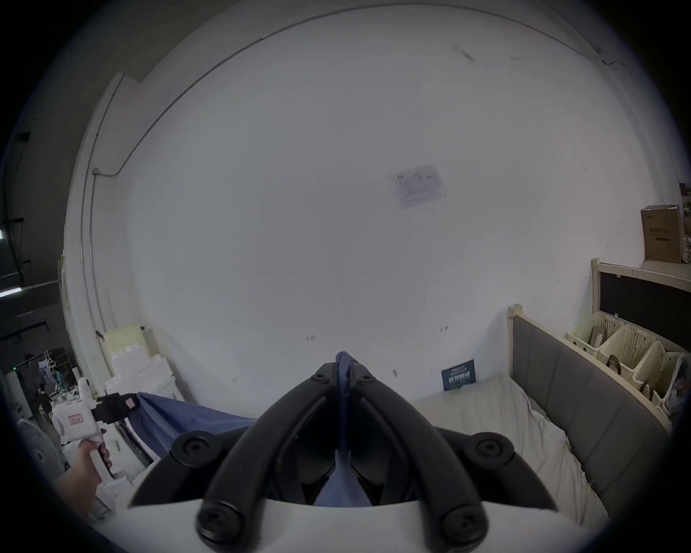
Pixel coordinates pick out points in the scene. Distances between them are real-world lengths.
The segment joining point (x=299, y=136) and point (x=462, y=418) has a length of 1.46 m.
The camera is separated from point (x=192, y=297) by 1.04 m.
Point (x=432, y=290) appears at a camera distance of 0.83 m.
